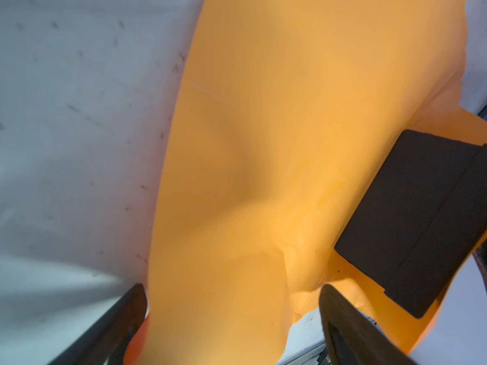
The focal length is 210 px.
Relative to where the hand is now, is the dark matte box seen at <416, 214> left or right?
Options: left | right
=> right
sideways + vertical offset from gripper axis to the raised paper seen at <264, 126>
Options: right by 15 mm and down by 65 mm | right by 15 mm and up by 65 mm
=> right by 15 mm and up by 65 mm
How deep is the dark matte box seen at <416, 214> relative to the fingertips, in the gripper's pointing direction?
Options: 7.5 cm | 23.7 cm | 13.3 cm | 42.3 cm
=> 7.5 cm
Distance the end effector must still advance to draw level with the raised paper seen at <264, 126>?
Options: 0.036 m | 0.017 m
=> 0.036 m
